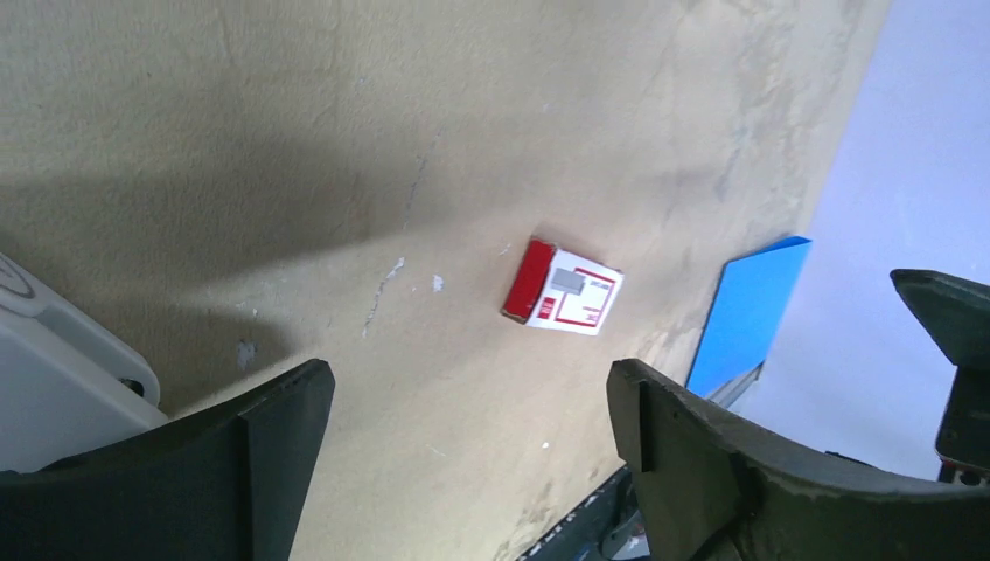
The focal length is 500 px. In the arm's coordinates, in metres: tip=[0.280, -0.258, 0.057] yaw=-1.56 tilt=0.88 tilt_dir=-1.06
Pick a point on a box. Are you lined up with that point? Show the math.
Box: at (565, 286)
Where the gripper would land, going straight down: (383, 315)
Error right in the picture ≈ 0.086 m
Error up in the picture ≈ -0.013 m, ignoring height (the point only appears above the landing spot because of the viewpoint)
Picture right, in the arm's axes = (cos(yaw), sin(yaw)) = (cos(-1.56), sin(-1.56)) = (0.011, -1.000)
Picture up, in the arm's axes = (-sin(yaw), cos(yaw)) = (1.000, 0.011)
Move = error right × picture right + error up × picture up = 0.086 × (0.011, -1.000) + (-0.013) × (1.000, 0.011) = (-0.012, -0.086) m
New position = tip + move = (0.280, -0.258) + (-0.012, -0.086) = (0.268, -0.344) m
Distance to move = √((-0.012)² + (-0.086)²) = 0.087 m
Lined up (within 0.02 m)? 0.087 ≥ 0.02, so no
